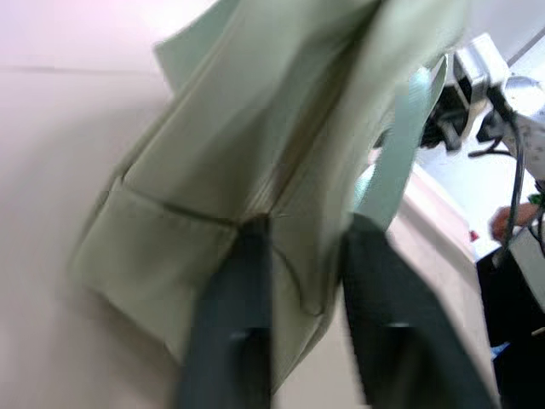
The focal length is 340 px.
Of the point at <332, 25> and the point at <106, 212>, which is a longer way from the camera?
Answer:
The point at <106, 212>.
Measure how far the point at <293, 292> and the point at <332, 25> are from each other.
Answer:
About 71 millimeters.
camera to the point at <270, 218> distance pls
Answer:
About 97 millimeters.
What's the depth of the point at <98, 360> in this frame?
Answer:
About 122 millimeters.
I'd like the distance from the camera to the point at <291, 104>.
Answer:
About 86 millimeters.
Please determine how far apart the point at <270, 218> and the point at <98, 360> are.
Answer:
About 87 millimeters.
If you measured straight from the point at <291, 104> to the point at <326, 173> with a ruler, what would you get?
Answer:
About 20 millimeters.
